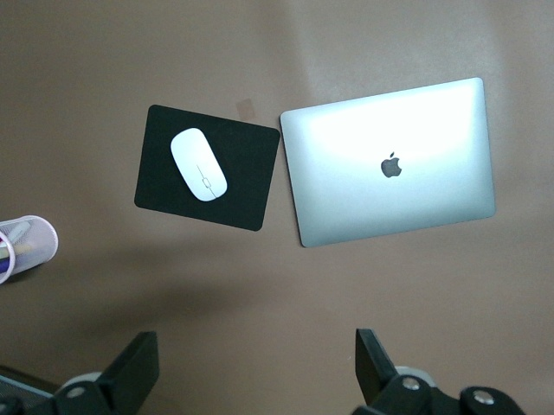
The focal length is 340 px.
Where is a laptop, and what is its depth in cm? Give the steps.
Pixel: (395, 162)
Edge pixels: (290, 180), (488, 146)
Size in pixels = √((488 − 290)² + (180 − 146)²) = 201 px
Physical size ≈ 30.3 cm
Distance from the camera = focal length × physical size ÷ size in pixels = 340 × 30.3 ÷ 201 = 51.3 cm
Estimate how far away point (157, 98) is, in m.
0.51
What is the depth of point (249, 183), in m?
0.52
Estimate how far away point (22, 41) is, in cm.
50.7
